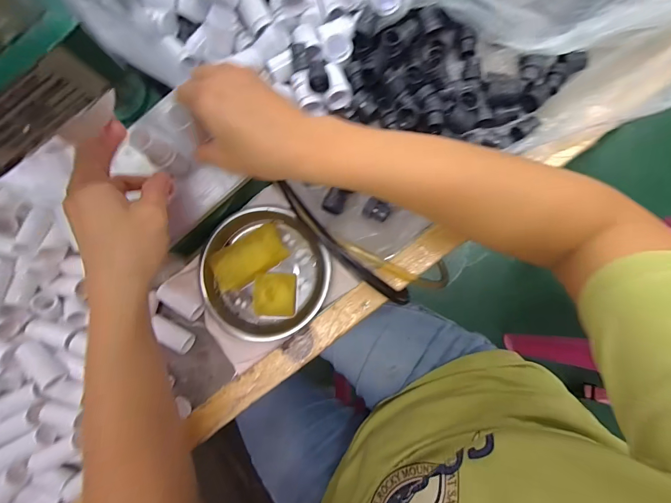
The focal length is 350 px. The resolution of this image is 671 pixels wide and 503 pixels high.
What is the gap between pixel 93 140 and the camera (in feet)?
0.82

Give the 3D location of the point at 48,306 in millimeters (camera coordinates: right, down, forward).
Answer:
(-285, 55, 345)

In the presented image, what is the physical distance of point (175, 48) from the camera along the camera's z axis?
34.3 centimetres

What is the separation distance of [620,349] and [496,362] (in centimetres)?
23.5

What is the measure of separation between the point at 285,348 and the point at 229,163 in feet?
0.57

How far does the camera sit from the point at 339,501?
15.17 inches

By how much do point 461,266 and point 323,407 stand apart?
0.59 metres

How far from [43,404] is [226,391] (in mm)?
182

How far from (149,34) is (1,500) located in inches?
18.79

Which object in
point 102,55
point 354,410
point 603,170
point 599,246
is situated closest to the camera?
point 102,55

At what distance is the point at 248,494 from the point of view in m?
0.69

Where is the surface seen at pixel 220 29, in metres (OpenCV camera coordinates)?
(-0.111, -0.215, 0.336)

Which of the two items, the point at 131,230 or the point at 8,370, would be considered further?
the point at 8,370

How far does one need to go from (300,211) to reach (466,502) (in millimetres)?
257

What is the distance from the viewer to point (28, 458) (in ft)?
1.09

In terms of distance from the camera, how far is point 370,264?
0.32 meters

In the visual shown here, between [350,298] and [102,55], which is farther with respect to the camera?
[350,298]

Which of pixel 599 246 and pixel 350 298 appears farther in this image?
pixel 350 298

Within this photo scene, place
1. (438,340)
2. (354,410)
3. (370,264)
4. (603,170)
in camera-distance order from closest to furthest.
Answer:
(370,264) → (438,340) → (354,410) → (603,170)

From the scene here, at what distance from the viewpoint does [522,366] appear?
1.325ft

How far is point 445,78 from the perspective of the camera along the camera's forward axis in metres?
0.35

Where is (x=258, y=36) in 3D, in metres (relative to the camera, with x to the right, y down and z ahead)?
(-0.075, -0.210, 0.341)

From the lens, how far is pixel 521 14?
11.89 inches
